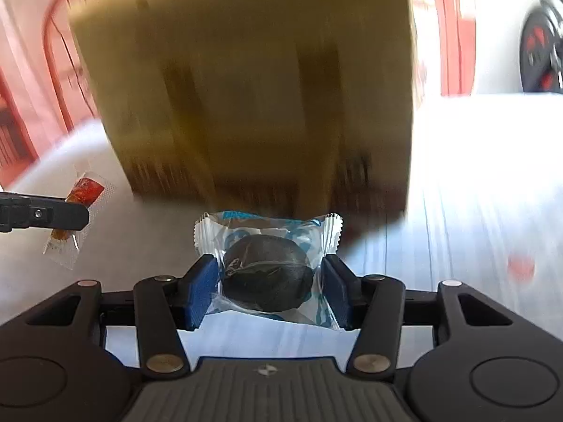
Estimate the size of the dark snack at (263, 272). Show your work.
Actual span ≈ 3.5 cm
Opposite edges: (224, 266), (312, 281)
Span in pixels = sqrt((312 - 224)^2 + (281 - 266)^2) = 89 px
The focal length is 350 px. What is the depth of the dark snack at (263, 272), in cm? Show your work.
Distance = focal length * actual span / span in pixels = 350 * 3.5 / 89 = 13.8 cm
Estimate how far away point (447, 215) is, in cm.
27.1
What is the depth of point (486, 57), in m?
1.35
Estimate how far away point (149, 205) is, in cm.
37.4
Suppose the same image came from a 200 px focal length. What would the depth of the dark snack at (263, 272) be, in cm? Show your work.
Distance = focal length * actual span / span in pixels = 200 * 3.5 / 89 = 7.9 cm
